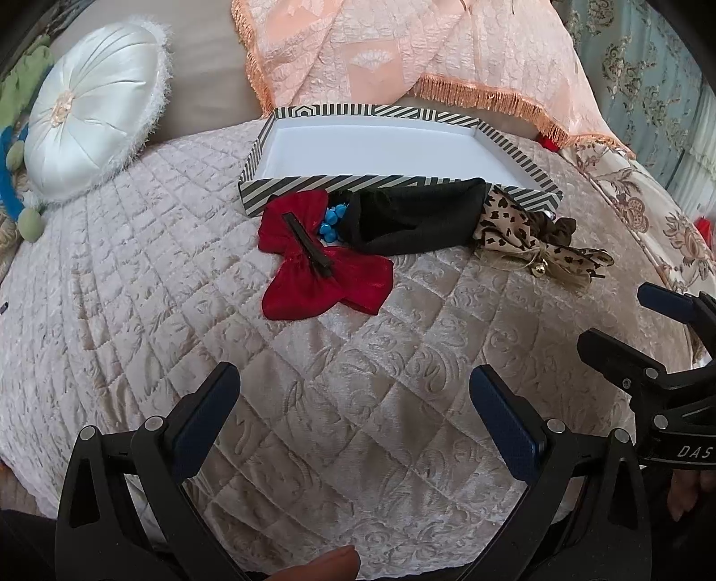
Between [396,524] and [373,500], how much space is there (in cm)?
1.8

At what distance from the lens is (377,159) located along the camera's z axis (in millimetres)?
288

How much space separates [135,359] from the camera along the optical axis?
13.4 cm

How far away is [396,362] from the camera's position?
146 mm

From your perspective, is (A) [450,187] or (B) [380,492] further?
(A) [450,187]

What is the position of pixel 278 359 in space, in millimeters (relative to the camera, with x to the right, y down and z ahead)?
(-41, 36, 144)

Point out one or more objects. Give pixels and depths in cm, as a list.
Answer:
- red satin bow (322, 272): 16.1 cm
- quilted bedspread (313, 366): 14.2 cm

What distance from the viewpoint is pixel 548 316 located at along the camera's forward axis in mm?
167

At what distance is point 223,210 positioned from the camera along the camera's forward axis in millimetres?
230

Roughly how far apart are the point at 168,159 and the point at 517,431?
491 mm

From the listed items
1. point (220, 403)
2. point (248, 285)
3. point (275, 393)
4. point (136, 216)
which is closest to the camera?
point (220, 403)

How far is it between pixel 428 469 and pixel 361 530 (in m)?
0.045

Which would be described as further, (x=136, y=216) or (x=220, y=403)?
(x=136, y=216)

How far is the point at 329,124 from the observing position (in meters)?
0.352

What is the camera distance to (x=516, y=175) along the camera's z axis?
0.297 meters

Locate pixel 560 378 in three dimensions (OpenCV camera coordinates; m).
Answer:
(0.135, 0.056, 0.137)

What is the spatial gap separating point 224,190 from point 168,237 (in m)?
0.080

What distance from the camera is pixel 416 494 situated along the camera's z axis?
0.345ft
